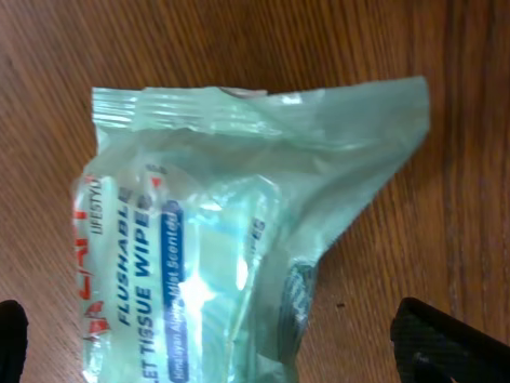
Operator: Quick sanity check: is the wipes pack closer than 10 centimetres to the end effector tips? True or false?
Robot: True.
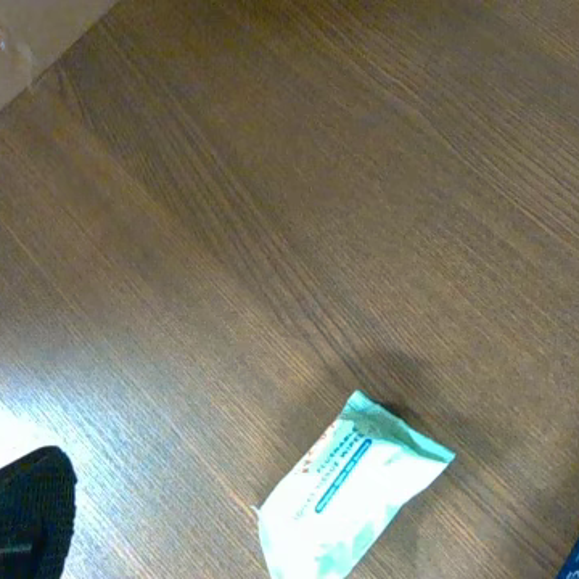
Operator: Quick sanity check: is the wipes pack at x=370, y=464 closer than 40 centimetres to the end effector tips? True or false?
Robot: True.
